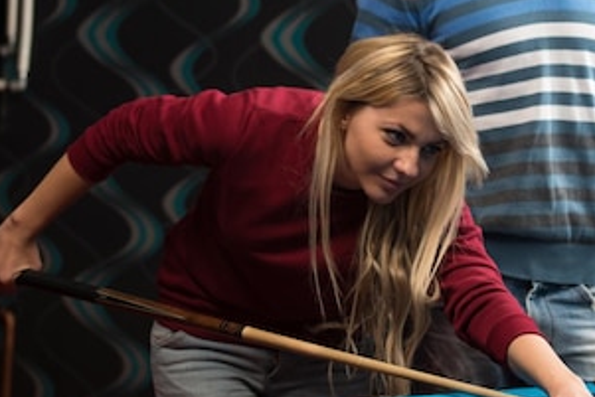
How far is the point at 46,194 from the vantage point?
2725 millimetres

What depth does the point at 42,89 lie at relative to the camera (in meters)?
3.90

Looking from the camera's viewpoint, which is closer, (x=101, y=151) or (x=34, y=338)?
(x=101, y=151)

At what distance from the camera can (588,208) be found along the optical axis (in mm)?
3108

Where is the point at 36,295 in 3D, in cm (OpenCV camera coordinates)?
(-61, 23, 393)

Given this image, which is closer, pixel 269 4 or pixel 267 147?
pixel 267 147

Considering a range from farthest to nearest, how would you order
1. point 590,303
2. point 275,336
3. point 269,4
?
point 269,4
point 590,303
point 275,336

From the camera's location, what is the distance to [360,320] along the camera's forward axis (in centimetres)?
268

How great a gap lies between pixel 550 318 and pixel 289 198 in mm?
643

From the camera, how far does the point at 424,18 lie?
3146mm

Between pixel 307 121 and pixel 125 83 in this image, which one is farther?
pixel 125 83

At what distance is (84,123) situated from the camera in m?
3.85

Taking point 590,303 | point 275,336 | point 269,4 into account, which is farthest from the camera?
point 269,4

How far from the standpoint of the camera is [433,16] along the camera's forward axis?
3130 mm

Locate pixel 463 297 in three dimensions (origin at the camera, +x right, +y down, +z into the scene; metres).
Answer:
(0.26, 0.15, 2.57)

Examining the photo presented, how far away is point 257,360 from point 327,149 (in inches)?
15.6

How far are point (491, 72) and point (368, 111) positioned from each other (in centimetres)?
58

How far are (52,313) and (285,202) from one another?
1.40 m

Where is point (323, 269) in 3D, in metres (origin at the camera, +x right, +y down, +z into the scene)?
(0.04, 0.11, 2.67)

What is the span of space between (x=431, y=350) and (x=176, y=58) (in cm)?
116

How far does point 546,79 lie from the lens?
3.06m

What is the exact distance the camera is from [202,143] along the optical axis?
8.75 feet

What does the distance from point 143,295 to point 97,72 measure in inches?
20.5
